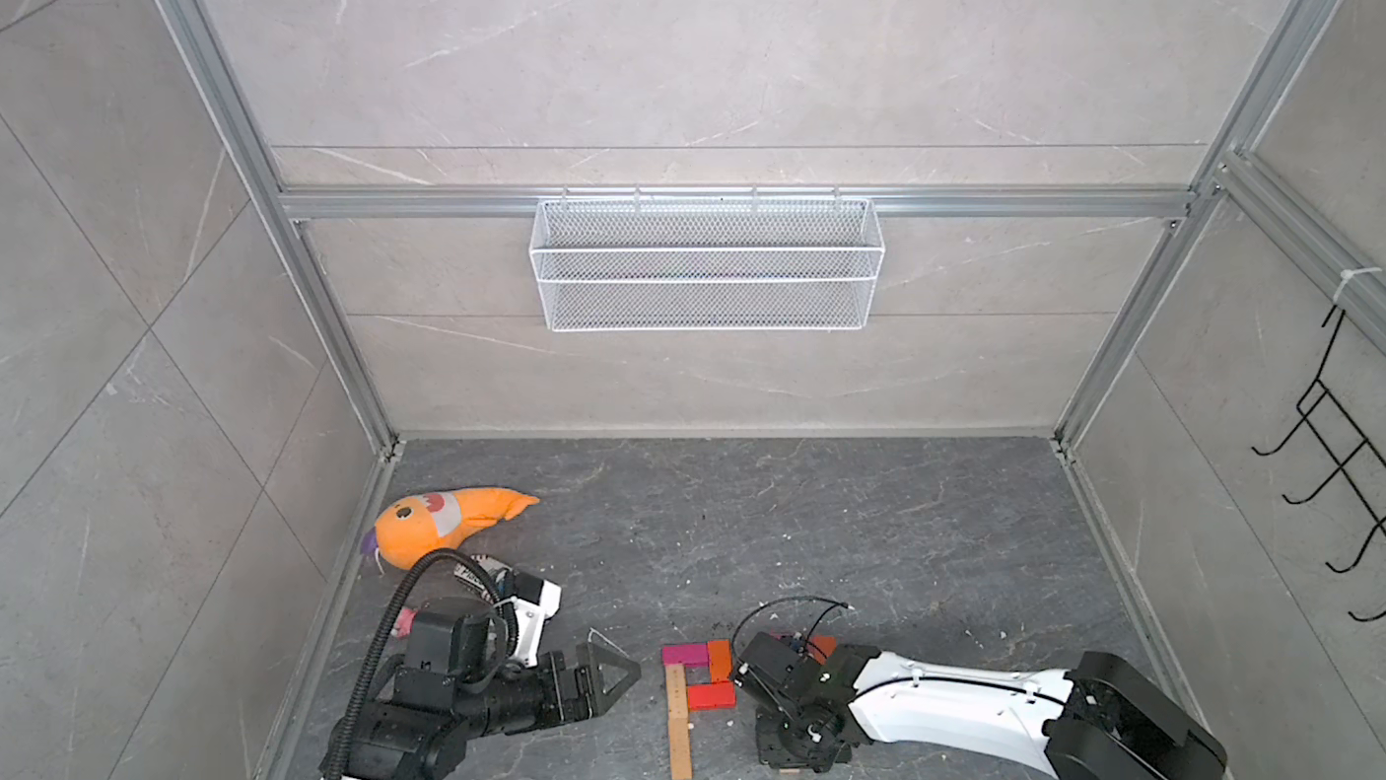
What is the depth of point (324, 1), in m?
0.77
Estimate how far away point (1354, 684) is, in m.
0.75
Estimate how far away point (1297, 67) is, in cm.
80.5
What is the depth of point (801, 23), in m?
0.79
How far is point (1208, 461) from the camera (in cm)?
96.7
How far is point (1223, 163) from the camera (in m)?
0.89
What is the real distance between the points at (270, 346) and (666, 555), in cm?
61.1
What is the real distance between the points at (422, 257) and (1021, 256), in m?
0.85
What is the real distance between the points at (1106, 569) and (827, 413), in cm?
49.4
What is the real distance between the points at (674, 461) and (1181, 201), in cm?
78.8
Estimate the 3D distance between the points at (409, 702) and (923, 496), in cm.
84.3
